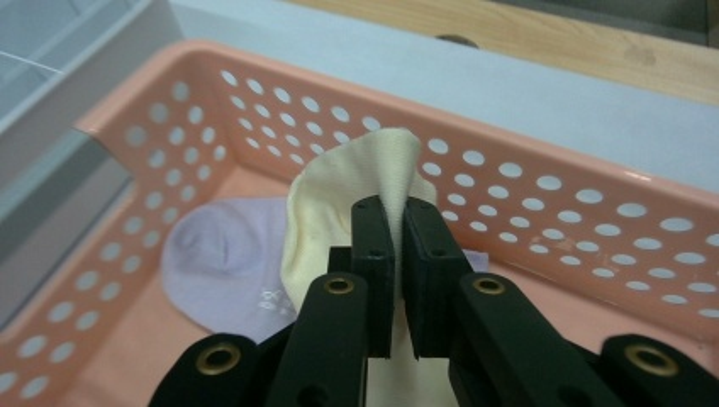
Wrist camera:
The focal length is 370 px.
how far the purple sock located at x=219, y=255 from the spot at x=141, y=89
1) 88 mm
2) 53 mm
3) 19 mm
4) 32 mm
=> 1)
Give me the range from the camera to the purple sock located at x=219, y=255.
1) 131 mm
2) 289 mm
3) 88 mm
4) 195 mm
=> 4)
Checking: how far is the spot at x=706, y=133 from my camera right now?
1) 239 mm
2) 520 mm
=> 1)
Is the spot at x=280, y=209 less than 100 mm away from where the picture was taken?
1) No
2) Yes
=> 1)
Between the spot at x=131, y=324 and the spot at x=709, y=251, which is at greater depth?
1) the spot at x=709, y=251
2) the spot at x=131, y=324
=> 2)
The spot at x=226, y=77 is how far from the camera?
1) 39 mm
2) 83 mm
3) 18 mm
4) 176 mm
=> 4)
